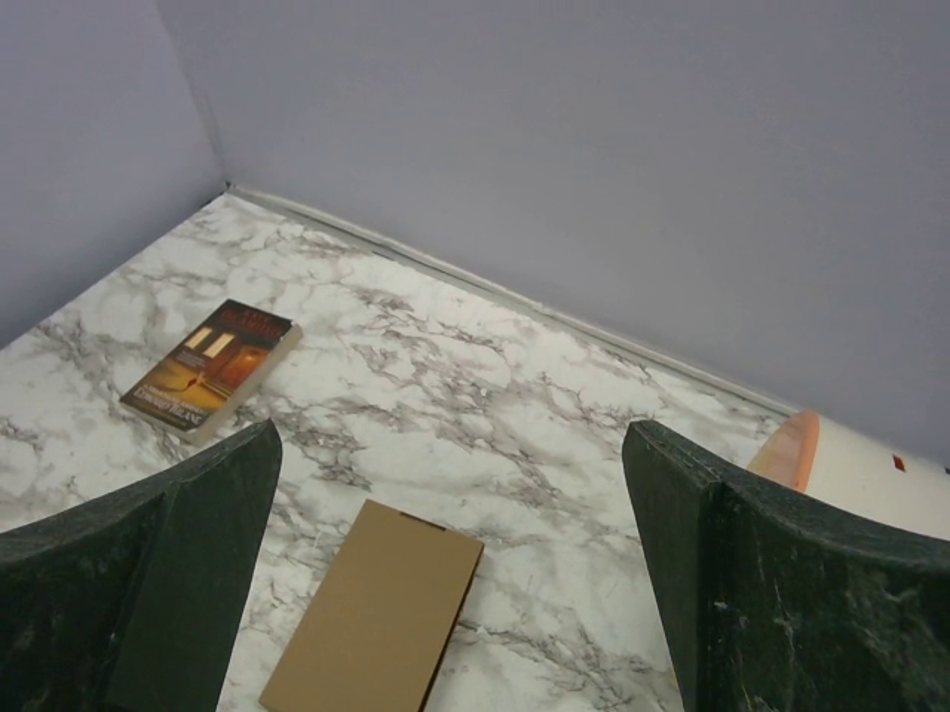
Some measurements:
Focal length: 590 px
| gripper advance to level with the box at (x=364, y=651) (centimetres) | 4.8 |
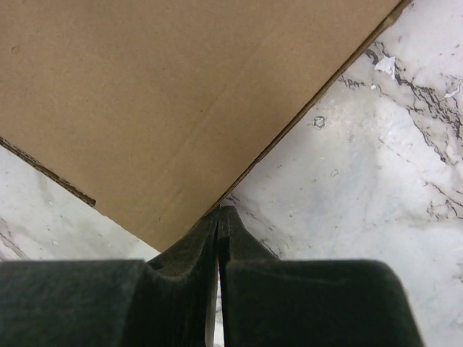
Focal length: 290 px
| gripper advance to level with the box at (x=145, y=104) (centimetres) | 0.6 |
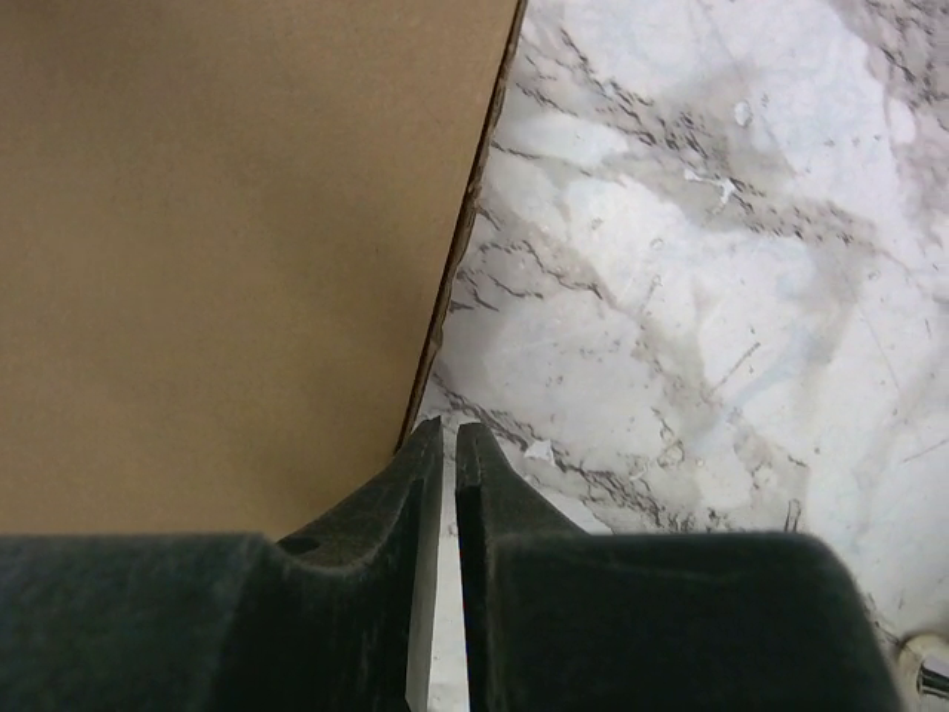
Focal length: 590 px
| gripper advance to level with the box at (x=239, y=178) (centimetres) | 1.8 |
